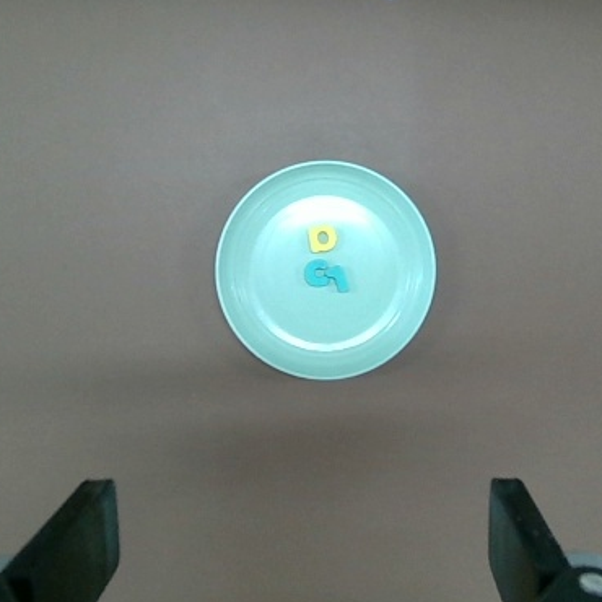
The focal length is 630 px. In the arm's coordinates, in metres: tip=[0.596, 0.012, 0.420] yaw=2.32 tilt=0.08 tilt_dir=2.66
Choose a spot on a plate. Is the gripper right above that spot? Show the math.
Plate: pixel (324, 248)
Where the gripper would land: (300, 294)
Error right in the image ≈ 0.023 m
Error up in the image ≈ 0.043 m
Image right, in the arm's axes = (cos(yaw), sin(yaw)) = (cos(2.32), sin(2.32)) = (-0.681, 0.732)
Image up, in the arm's axes = (-sin(yaw), cos(yaw)) = (-0.732, -0.681)
Move = error right × image right + error up × image up = 0.023 × (-0.681, 0.732) + 0.043 × (-0.732, -0.681) = (-0.047, -0.012) m
New position = tip + move = (0.596, 0.012) + (-0.047, -0.012) = (0.549, 0.000) m
Distance to move = √((-0.047)² + (-0.012)²) = 0.049 m
Lined up (within 0.02 m)? 0.049 ≥ 0.02, so no
